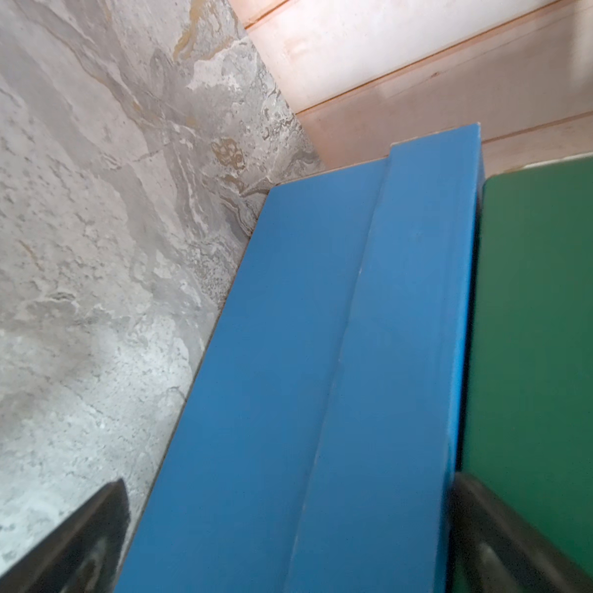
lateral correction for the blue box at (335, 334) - right
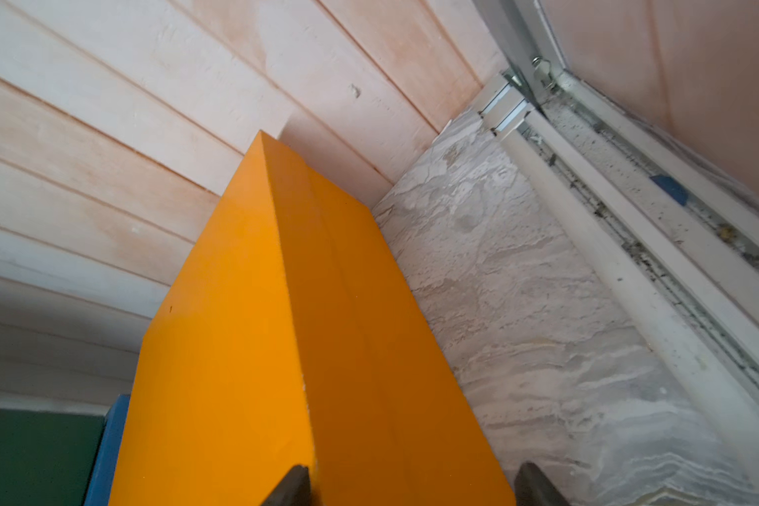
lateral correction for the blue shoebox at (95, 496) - left
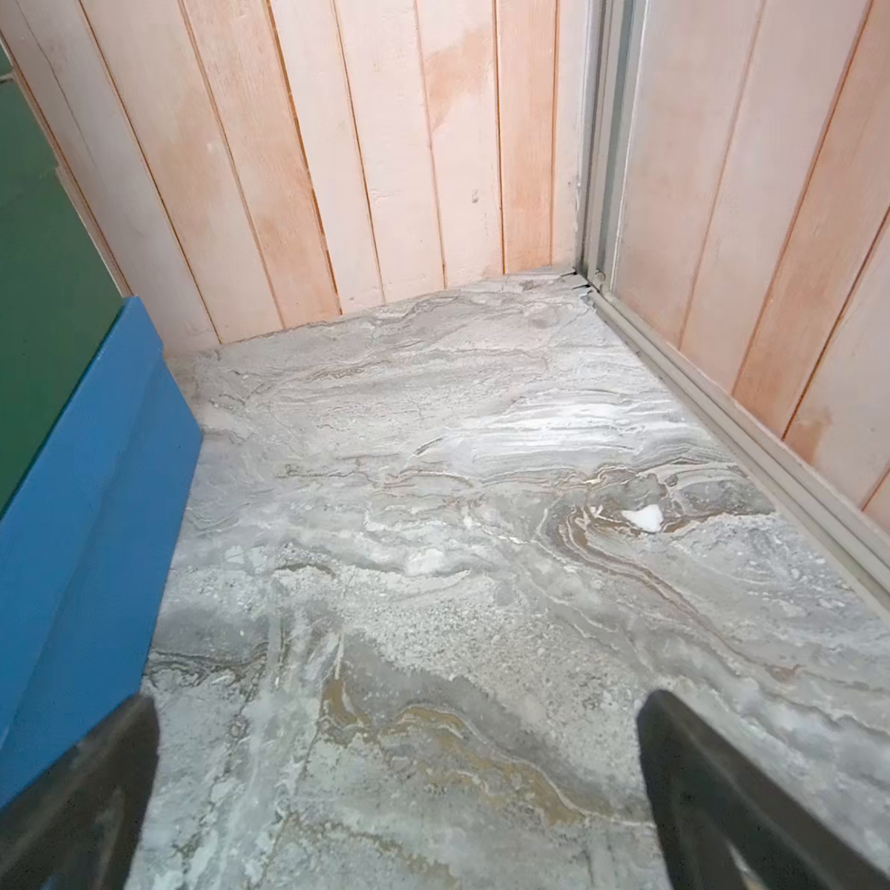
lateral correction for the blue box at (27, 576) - left
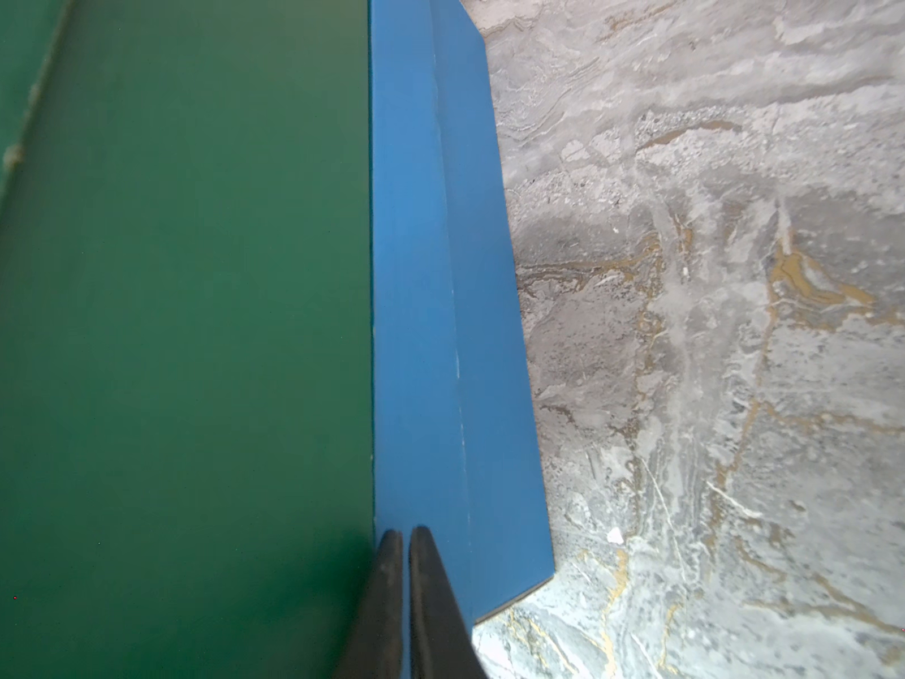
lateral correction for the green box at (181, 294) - left
